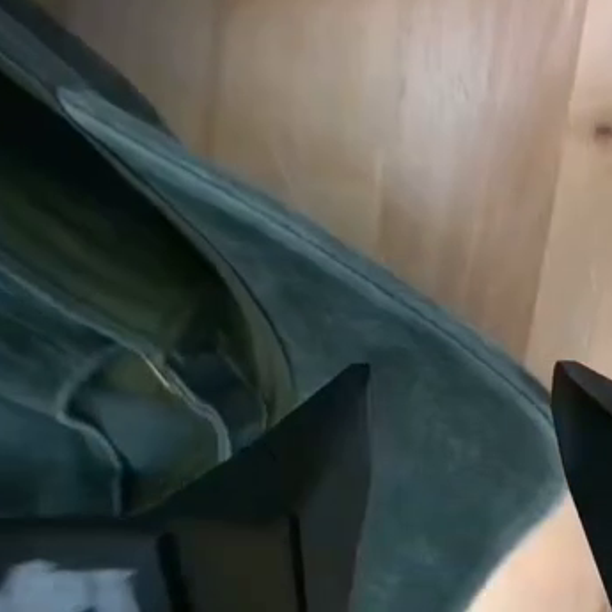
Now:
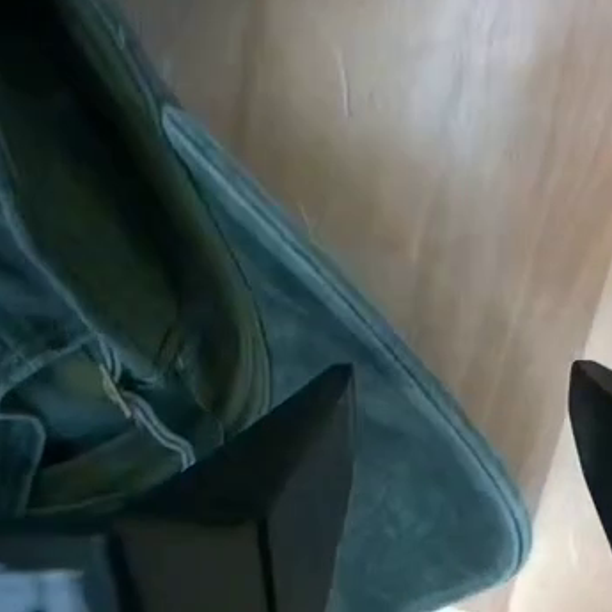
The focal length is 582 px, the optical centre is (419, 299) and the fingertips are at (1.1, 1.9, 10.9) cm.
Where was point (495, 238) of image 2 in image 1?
[450, 165]
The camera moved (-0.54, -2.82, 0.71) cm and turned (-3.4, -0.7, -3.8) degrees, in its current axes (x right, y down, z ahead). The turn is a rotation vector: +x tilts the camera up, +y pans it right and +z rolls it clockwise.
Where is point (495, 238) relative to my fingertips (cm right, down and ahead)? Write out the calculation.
Same point in image 1: (450, 165)
Lens distortion: small
Without the rotation = (450, 165) rotated by (3.4, 0.7, 3.8) degrees = (468, 131)
Shift in y = 131 − 238 = -107 px
Pixels from centre = 131 − 299 = -168 px
Depth = (focal length × move down − pixels from centre × move ahead) / shift = (582 × (-2.82) − (-168) × 0.71) / (-107) = (-1641.24 − (-119.28)) / (-107) = -1521.96 / (-107) = 14.2 cm
Right of the camera = (x − centre x) × depth / focal length = (495 − 419) × 14.2 / 582 = 1.9 cm
Down from the camera = (y − centre y) × depth / focal length = (238 − 299) × 14.2 / 582 = -1.5 cm
Offset = (right, down, depth) − fingertips = (1.9, -1.5, 14.2) − (1.1, 1.9, 10.9) = (0.8, -3.4, 3.3) cm
Between the fingers? no
